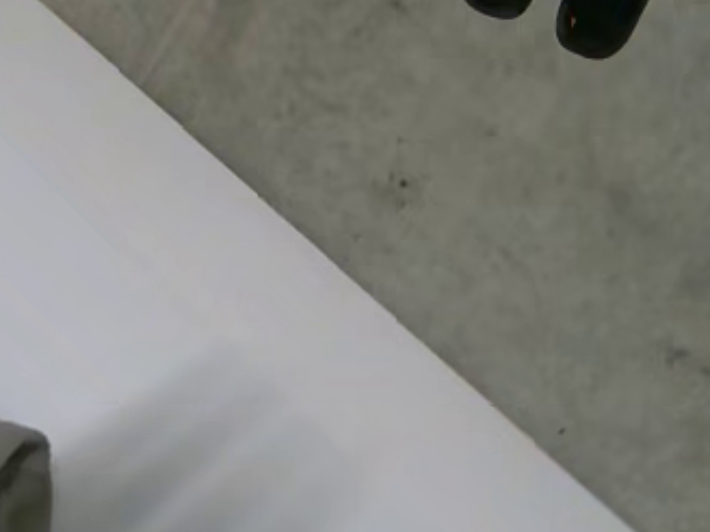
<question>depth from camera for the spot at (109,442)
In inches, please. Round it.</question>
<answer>The spot at (109,442) sits about 14 inches away.</answer>
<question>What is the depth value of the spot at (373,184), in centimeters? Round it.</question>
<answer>60 centimeters.</answer>
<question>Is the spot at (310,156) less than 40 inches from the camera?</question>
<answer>yes</answer>
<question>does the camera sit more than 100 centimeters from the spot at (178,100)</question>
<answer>no</answer>
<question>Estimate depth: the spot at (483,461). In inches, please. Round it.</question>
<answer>Depth: 21 inches.</answer>
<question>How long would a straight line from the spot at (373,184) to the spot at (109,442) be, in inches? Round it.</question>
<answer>~12 inches</answer>
